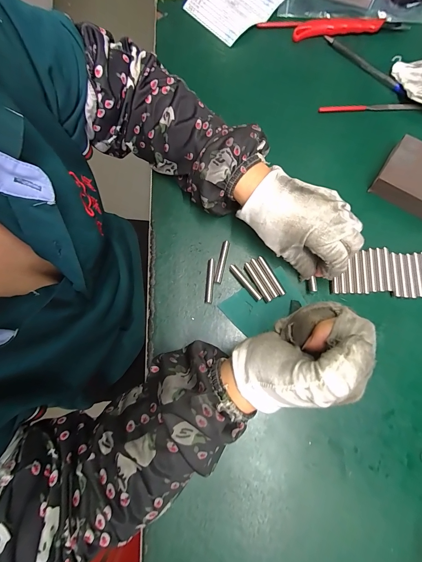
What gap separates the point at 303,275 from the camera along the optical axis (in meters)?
0.283

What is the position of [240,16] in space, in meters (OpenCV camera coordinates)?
(0.043, -0.375, 0.389)

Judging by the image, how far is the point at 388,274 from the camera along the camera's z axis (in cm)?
29.1

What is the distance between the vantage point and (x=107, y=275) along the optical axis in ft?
1.172

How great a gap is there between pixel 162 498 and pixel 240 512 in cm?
9.3

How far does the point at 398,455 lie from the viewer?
25.4 cm

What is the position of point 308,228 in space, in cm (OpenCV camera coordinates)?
(8.5, -4.6, 23.9)

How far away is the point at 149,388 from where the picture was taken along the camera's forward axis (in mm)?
244

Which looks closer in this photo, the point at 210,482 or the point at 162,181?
the point at 210,482

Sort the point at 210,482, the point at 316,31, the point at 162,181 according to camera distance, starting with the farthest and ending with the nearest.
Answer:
1. the point at 316,31
2. the point at 162,181
3. the point at 210,482

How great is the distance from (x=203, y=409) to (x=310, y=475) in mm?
152

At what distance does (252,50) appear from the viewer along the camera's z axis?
1.265ft

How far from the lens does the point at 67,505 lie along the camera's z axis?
191 millimetres

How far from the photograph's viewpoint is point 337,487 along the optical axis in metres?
0.246

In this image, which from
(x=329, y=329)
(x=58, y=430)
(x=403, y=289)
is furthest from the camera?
(x=403, y=289)

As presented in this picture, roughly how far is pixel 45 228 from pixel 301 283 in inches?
9.50

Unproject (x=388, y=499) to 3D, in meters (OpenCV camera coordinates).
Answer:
(0.158, 0.195, 0.244)

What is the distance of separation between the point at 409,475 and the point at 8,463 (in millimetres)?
328

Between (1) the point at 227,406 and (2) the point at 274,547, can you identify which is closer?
(1) the point at 227,406

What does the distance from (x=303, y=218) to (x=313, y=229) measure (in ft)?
0.042

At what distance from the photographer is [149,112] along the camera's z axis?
0.271 m

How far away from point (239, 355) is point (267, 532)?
0.175 meters
